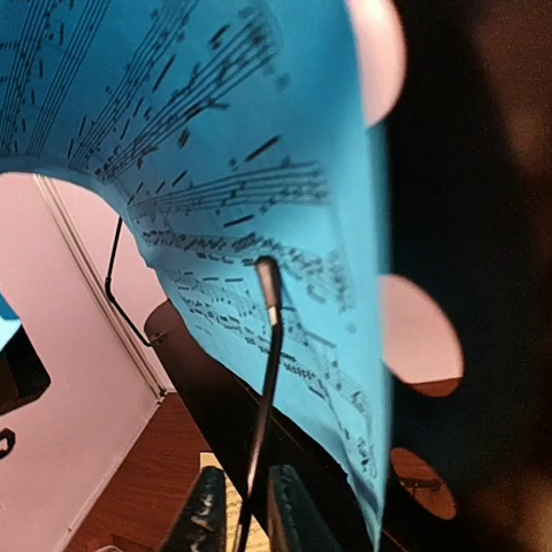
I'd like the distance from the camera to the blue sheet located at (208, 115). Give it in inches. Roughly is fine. 3 inches
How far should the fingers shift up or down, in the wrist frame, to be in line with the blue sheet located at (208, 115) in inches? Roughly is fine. up: 3 inches
